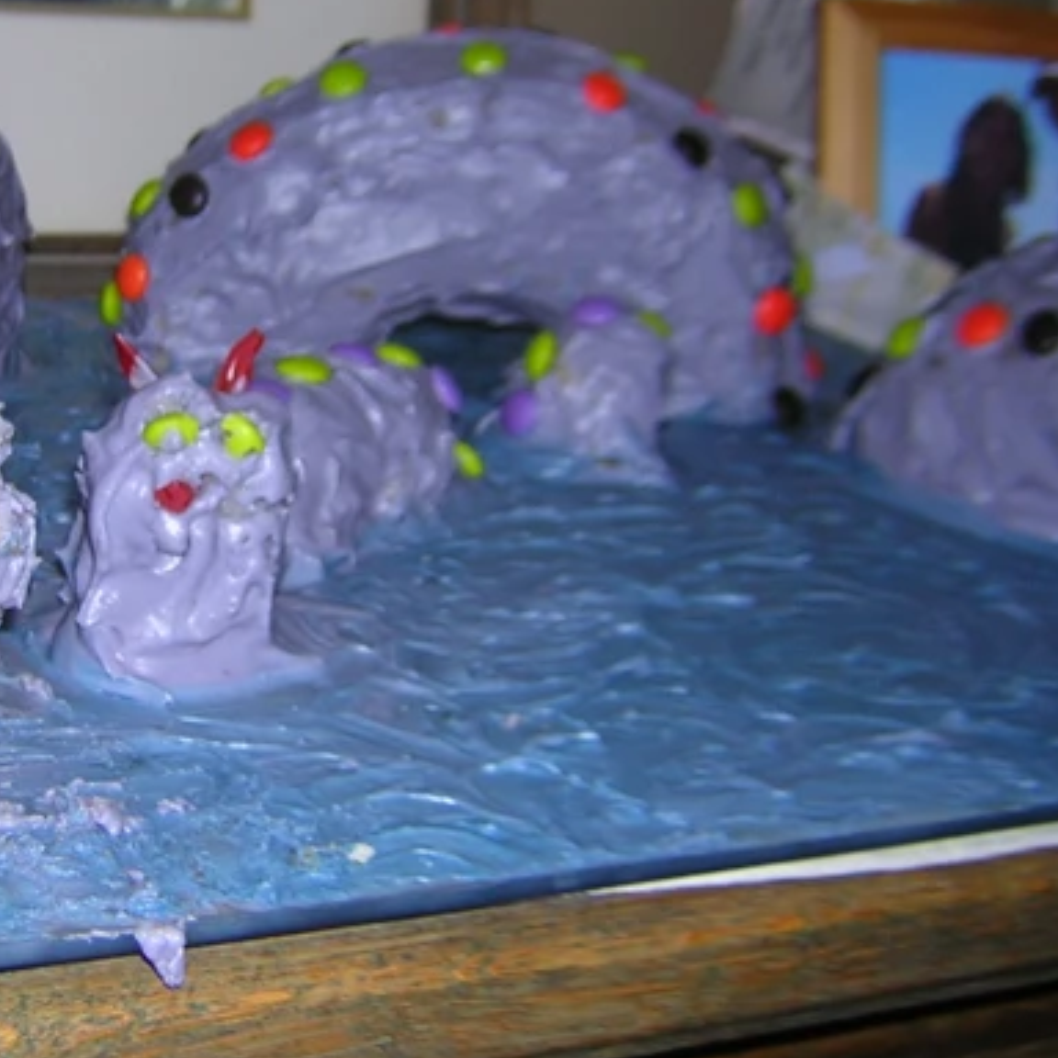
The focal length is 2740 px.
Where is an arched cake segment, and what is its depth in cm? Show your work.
Location: (467, 216)
Edge pixels: (136, 199), (781, 227)
Size in pixels = √((781 - 136)² + (227 - 199)²) = 646 px
True size ≈ 20.3 cm
Distance from the camera = focal length · true size / size in pixels = 2740 · 20.3 / 646 = 86.1 cm
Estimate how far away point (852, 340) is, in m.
1.010
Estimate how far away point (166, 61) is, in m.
0.992
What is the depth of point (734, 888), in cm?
57.4
